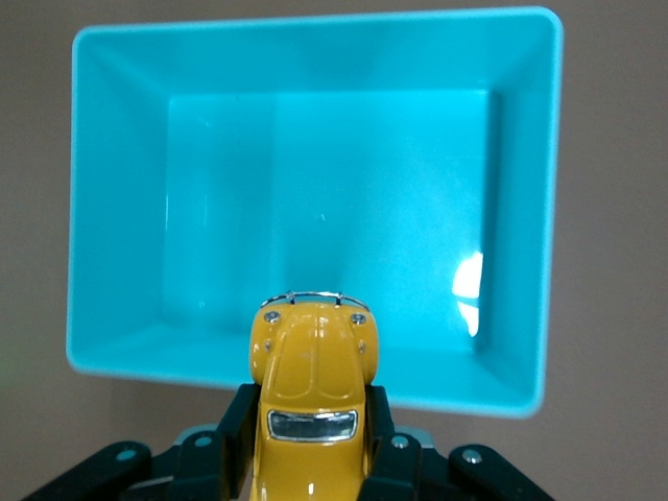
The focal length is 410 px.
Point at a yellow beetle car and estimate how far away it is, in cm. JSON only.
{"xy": [314, 339], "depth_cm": 14.0}
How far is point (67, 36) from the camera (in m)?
0.398
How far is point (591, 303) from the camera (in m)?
0.330
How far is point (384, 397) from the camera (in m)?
0.149
